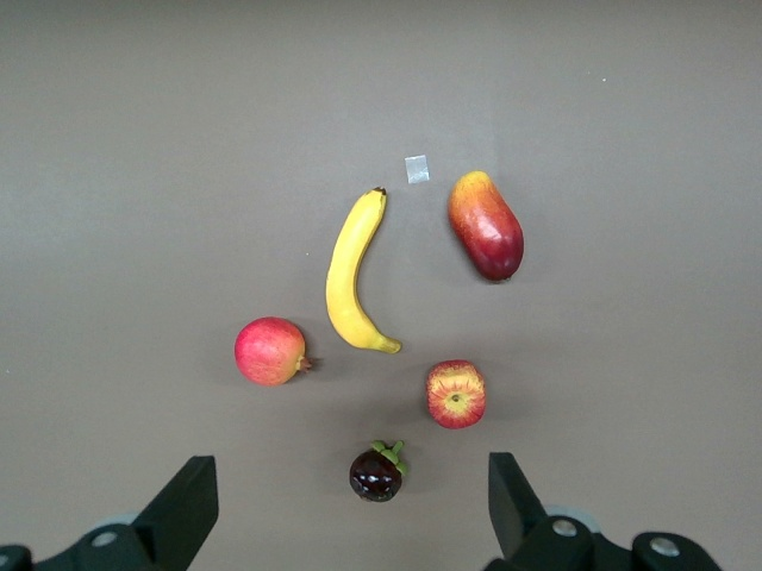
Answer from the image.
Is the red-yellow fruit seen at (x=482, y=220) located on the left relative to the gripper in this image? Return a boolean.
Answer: false
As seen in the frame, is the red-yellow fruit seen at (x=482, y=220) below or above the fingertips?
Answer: above
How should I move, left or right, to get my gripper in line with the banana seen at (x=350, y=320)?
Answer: left
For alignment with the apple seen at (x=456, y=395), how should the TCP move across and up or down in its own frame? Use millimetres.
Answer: right: 85 mm / down: 76 mm
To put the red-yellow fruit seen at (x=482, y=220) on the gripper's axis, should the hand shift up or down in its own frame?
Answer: up
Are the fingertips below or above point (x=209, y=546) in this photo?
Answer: above
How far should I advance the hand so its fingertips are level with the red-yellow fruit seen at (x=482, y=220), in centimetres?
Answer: 32.6 cm
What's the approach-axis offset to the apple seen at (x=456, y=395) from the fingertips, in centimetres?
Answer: 31.6 cm
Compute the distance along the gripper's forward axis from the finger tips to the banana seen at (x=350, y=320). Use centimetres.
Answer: 35.6 cm
